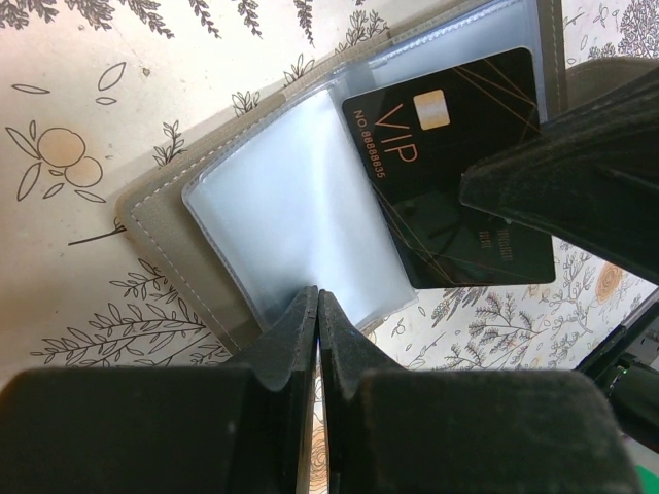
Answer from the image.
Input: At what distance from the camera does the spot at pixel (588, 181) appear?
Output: Estimated at 107 millimetres.
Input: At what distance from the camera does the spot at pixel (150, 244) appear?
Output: Estimated at 119 millimetres.
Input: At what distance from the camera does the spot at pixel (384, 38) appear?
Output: Estimated at 140 millimetres.
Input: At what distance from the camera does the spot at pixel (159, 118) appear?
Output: Estimated at 110 millimetres.
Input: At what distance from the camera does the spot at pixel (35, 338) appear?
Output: Estimated at 110 millimetres.
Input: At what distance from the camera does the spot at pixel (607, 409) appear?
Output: Estimated at 33 millimetres.
